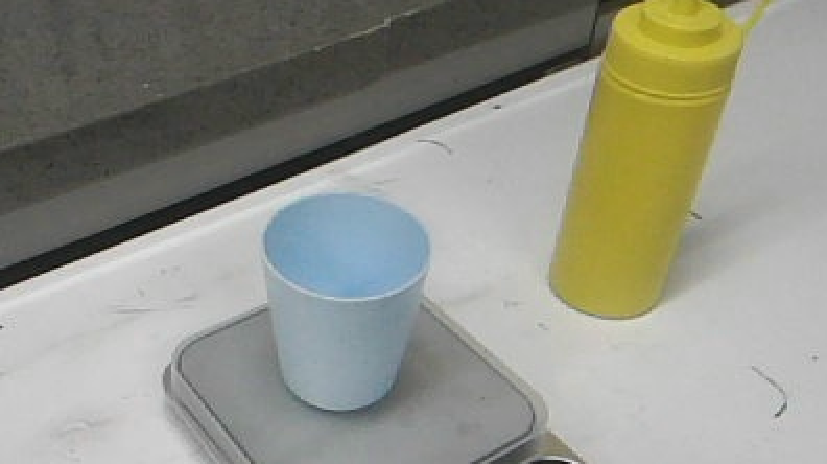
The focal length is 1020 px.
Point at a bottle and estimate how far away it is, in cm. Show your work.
Pixel: (673, 49)
Edges: (603, 56), (723, 106)
Apparent size = √((723 − 603)² + (106 − 56)²) = 130 px
True size ≈ 6.2 cm
Distance from the camera = focal length × true size / apparent size = 1020 × 6.2 / 130 = 48.6 cm
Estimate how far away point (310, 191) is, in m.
0.684
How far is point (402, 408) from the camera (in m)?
0.486
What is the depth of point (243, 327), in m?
0.527
